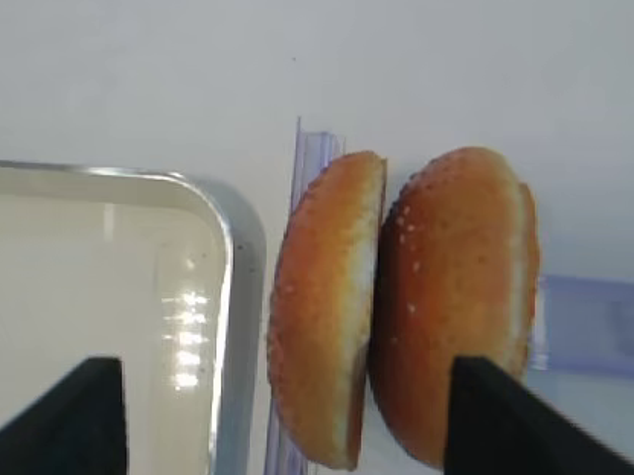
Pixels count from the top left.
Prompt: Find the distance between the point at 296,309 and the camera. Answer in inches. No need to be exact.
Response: 7

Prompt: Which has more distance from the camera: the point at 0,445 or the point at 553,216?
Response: point at 553,216

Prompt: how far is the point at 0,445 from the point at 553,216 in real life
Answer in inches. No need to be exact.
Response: 9

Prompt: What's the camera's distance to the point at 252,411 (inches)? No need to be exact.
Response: 11

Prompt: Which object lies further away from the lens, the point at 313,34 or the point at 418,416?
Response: point at 313,34

